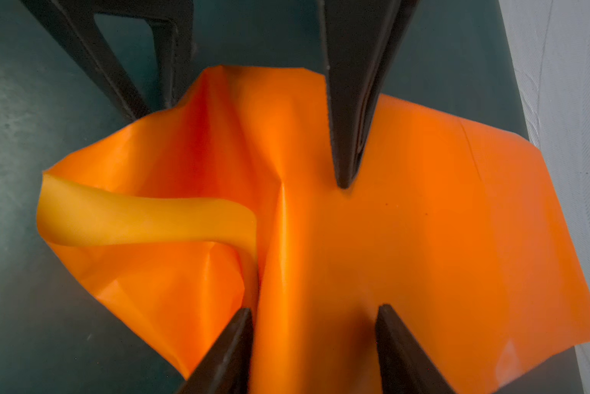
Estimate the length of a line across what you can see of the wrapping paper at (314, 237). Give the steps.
True span ~ 31.1 cm
Opposite edges: (47, 241), (568, 235)
Span in the image = sqrt((568 - 47)**2 + (241 - 235)**2) = 521 px
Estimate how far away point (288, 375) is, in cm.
7.2
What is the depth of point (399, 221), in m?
0.115
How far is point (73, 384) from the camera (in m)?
0.112
